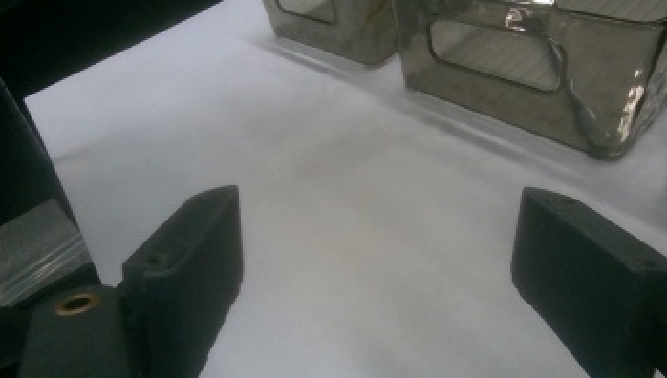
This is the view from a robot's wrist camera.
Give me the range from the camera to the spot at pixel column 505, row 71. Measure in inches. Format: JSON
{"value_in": 10.9}
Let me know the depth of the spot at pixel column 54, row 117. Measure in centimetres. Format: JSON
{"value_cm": 40.6}
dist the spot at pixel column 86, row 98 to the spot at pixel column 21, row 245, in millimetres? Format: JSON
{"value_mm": 1134}
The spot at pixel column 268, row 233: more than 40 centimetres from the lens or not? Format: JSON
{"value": false}
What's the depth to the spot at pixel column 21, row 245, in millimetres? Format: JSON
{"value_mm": 1271}
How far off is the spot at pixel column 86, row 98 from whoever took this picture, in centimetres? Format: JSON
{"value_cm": 41.8}
